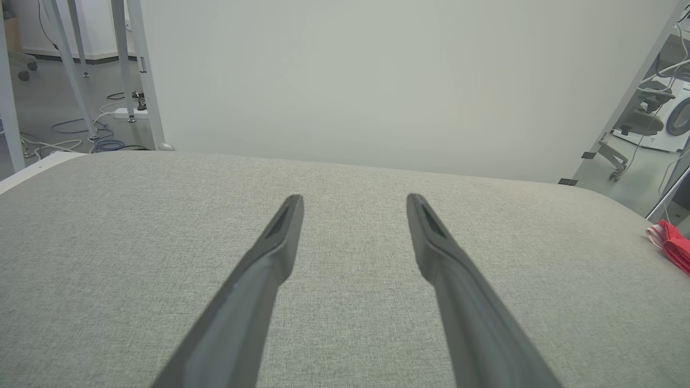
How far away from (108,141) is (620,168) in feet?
10.151

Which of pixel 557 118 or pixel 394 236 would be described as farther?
pixel 557 118

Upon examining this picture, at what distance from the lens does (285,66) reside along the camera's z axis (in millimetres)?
601

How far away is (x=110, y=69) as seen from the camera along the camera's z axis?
2216 mm

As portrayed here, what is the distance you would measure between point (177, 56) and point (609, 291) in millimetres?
854

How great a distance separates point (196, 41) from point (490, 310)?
712mm

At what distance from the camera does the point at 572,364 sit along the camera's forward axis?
21.2 centimetres

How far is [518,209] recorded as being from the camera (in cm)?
41.7

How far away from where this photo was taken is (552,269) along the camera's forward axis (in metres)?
0.303

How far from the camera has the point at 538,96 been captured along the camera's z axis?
64.7cm

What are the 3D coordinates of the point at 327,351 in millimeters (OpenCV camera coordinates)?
(-13, 126, 197)

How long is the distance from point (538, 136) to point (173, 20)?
0.931 m

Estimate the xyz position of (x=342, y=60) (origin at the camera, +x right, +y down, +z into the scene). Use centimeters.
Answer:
(-0.7, -28.2, 59.6)

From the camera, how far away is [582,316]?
25.4 centimetres

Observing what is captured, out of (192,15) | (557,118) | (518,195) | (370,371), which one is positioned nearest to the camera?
(370,371)

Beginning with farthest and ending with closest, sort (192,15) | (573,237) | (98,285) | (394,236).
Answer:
(192,15)
(573,237)
(394,236)
(98,285)

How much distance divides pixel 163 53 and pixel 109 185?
0.405 m

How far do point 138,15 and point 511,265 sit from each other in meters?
0.814

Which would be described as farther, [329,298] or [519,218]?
[519,218]

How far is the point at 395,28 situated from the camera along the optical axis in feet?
1.848

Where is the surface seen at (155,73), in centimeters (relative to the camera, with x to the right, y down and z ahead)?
(-44.4, -26.1, 60.4)

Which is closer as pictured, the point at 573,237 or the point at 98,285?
the point at 98,285

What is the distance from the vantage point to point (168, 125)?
2.210ft
